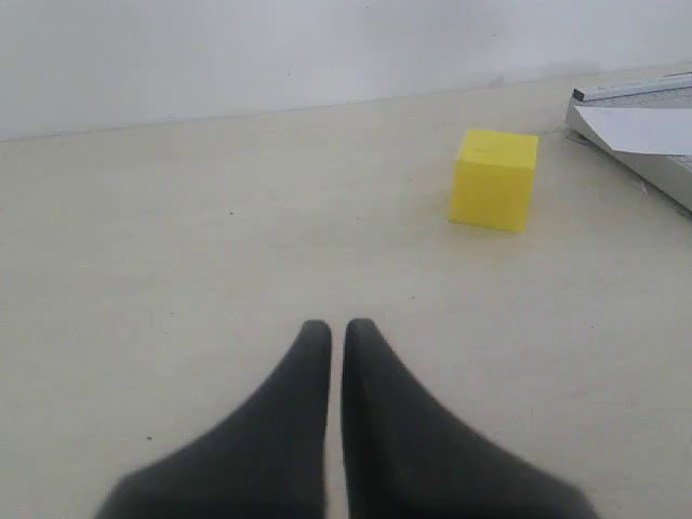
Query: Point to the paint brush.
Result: Not in view
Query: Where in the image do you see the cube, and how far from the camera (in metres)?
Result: (494, 178), 0.41 m
